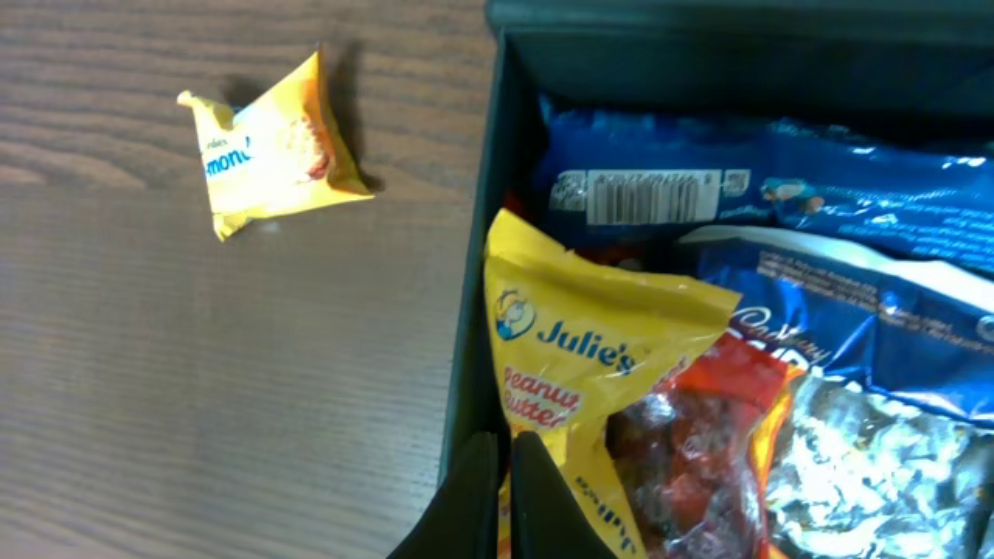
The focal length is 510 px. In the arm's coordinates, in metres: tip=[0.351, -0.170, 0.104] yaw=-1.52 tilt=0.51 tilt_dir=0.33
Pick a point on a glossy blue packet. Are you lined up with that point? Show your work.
Glossy blue packet: pixel (886, 334)
Going straight down, the gripper lands at: (539, 370)
Error right in the picture ~ 0.100 m
Error up in the picture ~ 0.021 m
Picture right, in the arm's axes = (cos(yaw), sin(yaw)) = (cos(-1.52), sin(-1.52)) = (0.051, -0.999)
Picture up, in the arm's axes = (-sin(yaw), cos(yaw)) = (0.999, 0.051)
Move = error right * picture right + error up * picture up = 0.100 * (0.051, -0.999) + 0.021 * (0.999, 0.051) = (0.026, -0.099) m
New position = tip + move = (0.351, -0.170) + (0.026, -0.099) = (0.377, -0.269) m
Length of the move = sqrt(0.026**2 + (-0.099)**2) = 0.102 m
Lined up (within 0.02 m)? 0.102 >= 0.02, so no
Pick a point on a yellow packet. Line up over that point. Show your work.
Yellow packet: pixel (281, 171)
Going straight down, the gripper lands at: (539, 370)
Error right in the picture ~ -0.101 m
Error up in the picture ~ 0.080 m
Picture right, in the arm's axes = (cos(yaw), sin(yaw)) = (cos(-1.52), sin(-1.52)) = (0.051, -0.999)
Picture up, in the arm's axes = (-sin(yaw), cos(yaw)) = (0.999, 0.051)
Move = error right * picture right + error up * picture up = -0.101 * (0.051, -0.999) + 0.080 * (0.999, 0.051) = (0.075, 0.105) m
New position = tip + move = (0.351, -0.170) + (0.075, 0.105) = (0.426, -0.065) m
Length of the move = sqrt(0.075**2 + 0.105**2) = 0.129 m
Lined up to begin with (within 0.02 m)? 0.129 >= 0.02, so no
